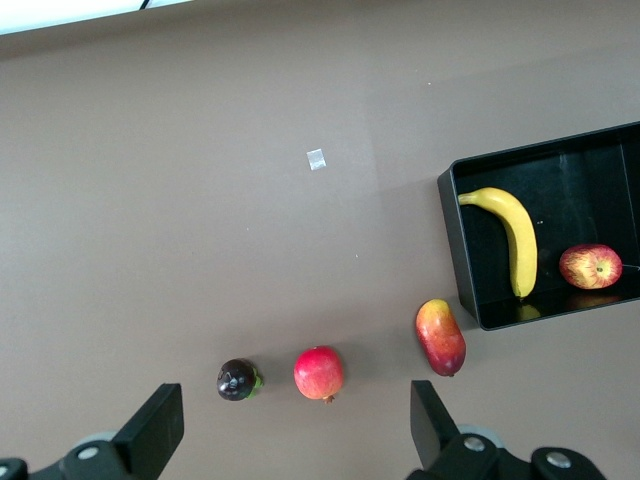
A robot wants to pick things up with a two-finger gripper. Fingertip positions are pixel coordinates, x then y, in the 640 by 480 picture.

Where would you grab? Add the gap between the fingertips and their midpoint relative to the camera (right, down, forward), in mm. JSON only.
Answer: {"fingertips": [[290, 369], [347, 373]], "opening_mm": 90, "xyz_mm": [-7, 199, 605]}

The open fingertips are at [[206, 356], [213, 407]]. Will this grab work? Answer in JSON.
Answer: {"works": false, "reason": "misses"}

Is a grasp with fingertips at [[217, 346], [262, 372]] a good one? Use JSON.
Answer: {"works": false, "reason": "slips"}

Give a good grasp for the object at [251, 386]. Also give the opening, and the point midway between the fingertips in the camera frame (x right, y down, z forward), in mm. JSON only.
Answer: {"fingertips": [[216, 365], [261, 391]], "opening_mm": 83, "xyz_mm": [-134, 213, 615]}

